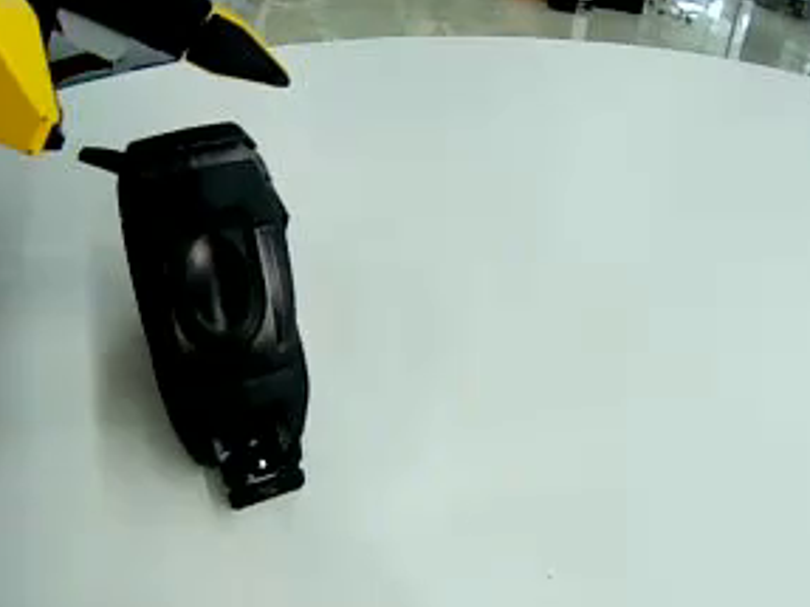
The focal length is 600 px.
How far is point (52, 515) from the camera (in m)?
0.174
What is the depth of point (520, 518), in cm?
17.5
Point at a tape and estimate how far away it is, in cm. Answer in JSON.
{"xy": [221, 311], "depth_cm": 16.4}
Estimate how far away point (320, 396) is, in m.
0.208
